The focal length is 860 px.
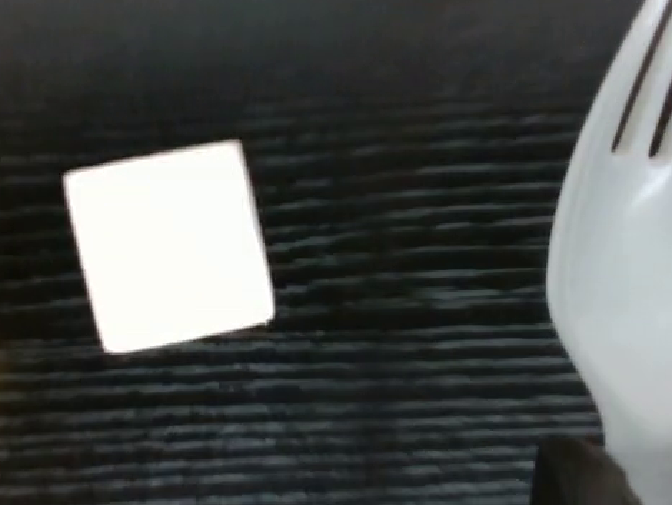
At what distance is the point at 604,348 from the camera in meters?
0.121

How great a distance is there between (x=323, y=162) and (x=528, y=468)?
0.312 ft

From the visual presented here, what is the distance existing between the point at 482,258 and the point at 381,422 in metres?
0.049

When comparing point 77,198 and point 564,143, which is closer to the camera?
point 77,198

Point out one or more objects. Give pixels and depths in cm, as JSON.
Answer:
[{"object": "white cube", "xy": [168, 246], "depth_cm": 17.5}, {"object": "fork", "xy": [646, 263], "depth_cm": 12.3}]

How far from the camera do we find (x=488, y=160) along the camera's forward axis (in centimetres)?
21.7

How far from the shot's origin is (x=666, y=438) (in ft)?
0.398

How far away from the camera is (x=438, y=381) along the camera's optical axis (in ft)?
0.719

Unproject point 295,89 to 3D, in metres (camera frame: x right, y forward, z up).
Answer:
(-0.010, 0.208, 0.039)

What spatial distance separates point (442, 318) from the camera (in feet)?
0.716

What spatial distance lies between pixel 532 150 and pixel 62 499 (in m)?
0.143

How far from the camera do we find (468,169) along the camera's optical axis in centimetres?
21.7

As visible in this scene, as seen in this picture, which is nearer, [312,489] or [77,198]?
[77,198]

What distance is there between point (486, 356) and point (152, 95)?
10.5 centimetres

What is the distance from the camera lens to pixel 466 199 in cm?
21.7

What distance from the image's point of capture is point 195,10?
20.3 cm

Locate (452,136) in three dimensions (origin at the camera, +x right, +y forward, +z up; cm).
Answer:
(2.9, 21.5, 2.8)
